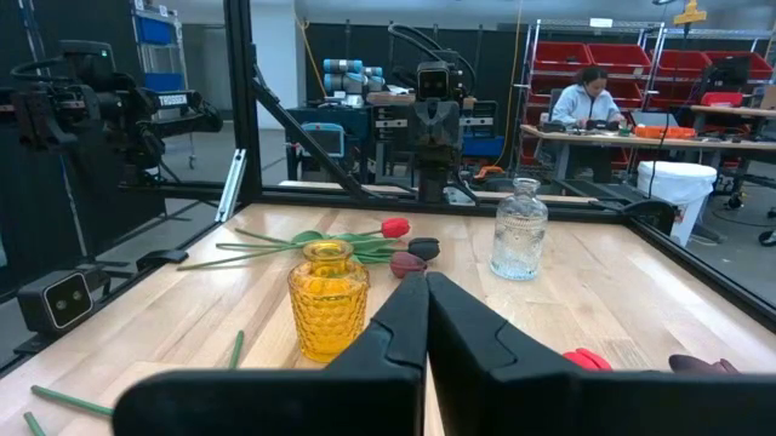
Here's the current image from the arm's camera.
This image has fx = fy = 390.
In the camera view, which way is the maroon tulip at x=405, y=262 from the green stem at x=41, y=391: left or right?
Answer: right
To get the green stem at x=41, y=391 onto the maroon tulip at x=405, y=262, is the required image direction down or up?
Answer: up
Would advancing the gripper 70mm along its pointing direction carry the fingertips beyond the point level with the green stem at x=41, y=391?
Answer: No
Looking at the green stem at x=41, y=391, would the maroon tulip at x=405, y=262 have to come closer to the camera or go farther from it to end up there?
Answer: closer
